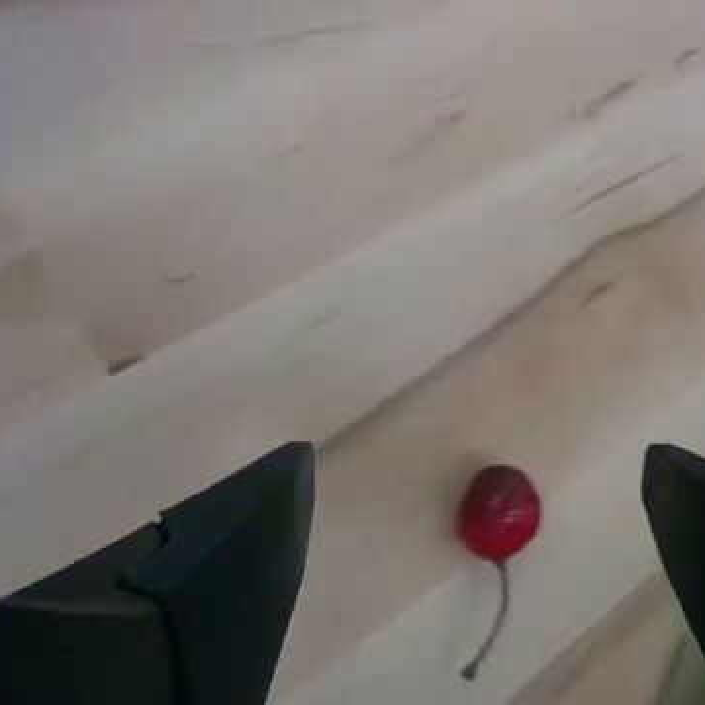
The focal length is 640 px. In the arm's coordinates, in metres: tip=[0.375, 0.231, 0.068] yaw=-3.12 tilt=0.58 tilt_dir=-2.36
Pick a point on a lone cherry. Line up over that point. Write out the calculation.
Lone cherry: pixel (498, 514)
Where the gripper would land: (370, 443)
Gap right in the picture ≈ 0.029 m
Gap up in the picture ≈ -0.018 m
Picture right, in the arm's axes = (cos(yaw), sin(yaw)) = (cos(-3.12), sin(-3.12)) = (-1.000, -0.022)
Picture up, in the arm's axes = (-sin(yaw), cos(yaw)) = (0.022, -1.000)
Move = gap right * picture right + gap up * picture up = 0.029 * (-1.000, -0.022) + (-0.018) * (0.022, -1.000) = (-0.029, 0.017) m
Goal = tip + move = (0.375, 0.231) + (-0.029, 0.017) = (0.346, 0.248) m
Length of the move = sqrt((-0.029)^2 + 0.017^2) = 0.034 m
Lined up before moving (within 0.02 m)? 0.034 >= 0.02, so no
